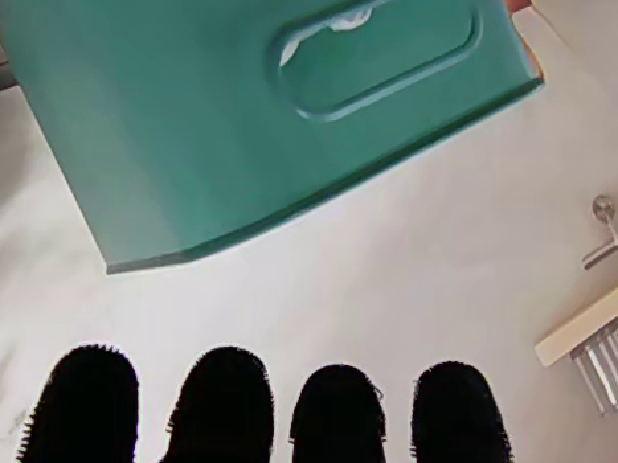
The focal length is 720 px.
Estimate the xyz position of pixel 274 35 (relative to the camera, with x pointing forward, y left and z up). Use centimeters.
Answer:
(23.2, 1.0, 6.0)

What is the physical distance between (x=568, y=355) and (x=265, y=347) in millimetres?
344

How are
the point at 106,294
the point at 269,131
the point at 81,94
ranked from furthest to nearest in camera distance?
the point at 106,294, the point at 81,94, the point at 269,131

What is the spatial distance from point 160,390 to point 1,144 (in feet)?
0.732

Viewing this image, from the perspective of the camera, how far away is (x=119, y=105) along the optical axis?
0.254 metres

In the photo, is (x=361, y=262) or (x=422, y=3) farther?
(x=361, y=262)

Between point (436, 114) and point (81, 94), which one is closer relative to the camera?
point (436, 114)

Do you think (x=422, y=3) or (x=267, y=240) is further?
(x=267, y=240)

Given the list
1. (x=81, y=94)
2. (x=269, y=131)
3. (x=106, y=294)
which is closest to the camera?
(x=269, y=131)

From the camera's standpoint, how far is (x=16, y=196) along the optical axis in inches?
21.97

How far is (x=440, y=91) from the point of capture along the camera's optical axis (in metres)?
0.252

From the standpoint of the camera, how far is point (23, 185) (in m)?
0.560

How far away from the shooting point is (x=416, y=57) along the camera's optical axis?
250 mm

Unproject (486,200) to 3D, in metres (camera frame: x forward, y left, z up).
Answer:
(0.741, -0.182, 0.030)

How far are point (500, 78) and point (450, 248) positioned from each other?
1.517 feet

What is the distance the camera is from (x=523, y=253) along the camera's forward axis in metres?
0.750

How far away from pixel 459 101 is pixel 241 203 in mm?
84

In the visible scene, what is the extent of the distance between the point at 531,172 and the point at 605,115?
134 millimetres

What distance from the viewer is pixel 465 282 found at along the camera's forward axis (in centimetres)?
71.7

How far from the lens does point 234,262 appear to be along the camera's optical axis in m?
0.628

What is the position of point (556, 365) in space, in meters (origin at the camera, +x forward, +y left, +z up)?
(0.748, -0.264, -0.143)

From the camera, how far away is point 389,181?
70.0cm

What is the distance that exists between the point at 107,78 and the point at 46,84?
0.268 ft
